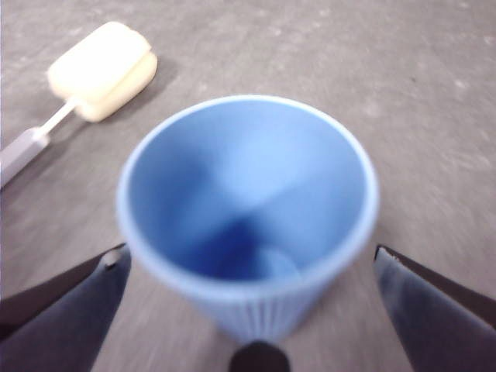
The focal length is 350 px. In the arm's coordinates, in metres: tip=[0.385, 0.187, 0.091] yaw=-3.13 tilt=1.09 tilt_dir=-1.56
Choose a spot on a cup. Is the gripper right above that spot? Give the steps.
Cup: at (248, 224)
Where the gripper would land: (251, 321)
Error right in the picture ~ -0.003 m
Error up in the picture ~ 0.036 m
Picture right, in the arm's axes = (cos(yaw), sin(yaw)) = (cos(-3.13), sin(-3.13)) = (-1.000, -0.012)
Picture up, in the arm's axes = (-sin(yaw), cos(yaw)) = (0.012, -1.000)
Move = error right * picture right + error up * picture up = -0.003 * (-1.000, -0.012) + 0.036 * (0.012, -1.000) = (0.003, -0.036) m
Target = tip + move = (0.385, 0.187) + (0.003, -0.036) = (0.388, 0.151) m
Distance to move = sqrt(0.003**2 + (-0.036)**2) = 0.036 m
Lined up (within 0.02 m)? 0.036 >= 0.02, so no
